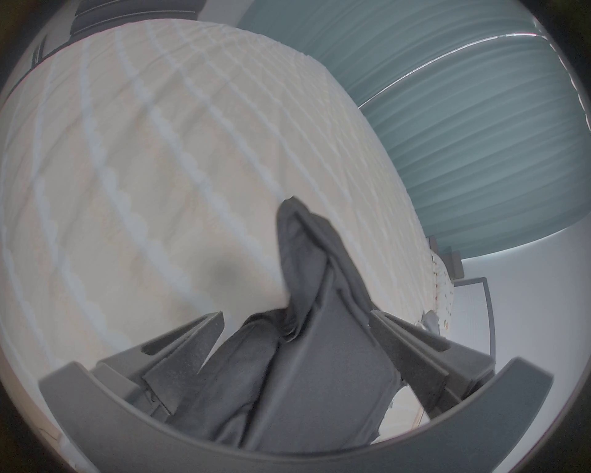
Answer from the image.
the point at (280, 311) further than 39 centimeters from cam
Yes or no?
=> No
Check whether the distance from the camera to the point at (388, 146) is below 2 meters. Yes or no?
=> Yes
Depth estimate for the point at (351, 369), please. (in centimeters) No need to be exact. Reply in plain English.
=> Seen from the camera, the point at (351, 369) lies at a depth of 21 centimeters.
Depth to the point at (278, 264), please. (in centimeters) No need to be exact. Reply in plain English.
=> Measured from the camera, the point at (278, 264) is 18 centimeters away.
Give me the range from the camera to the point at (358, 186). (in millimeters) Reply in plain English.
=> The range from the camera to the point at (358, 186) is 373 millimeters.
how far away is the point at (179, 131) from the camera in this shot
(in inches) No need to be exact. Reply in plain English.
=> Relative to the camera, the point at (179, 131) sits at a depth of 5 inches.
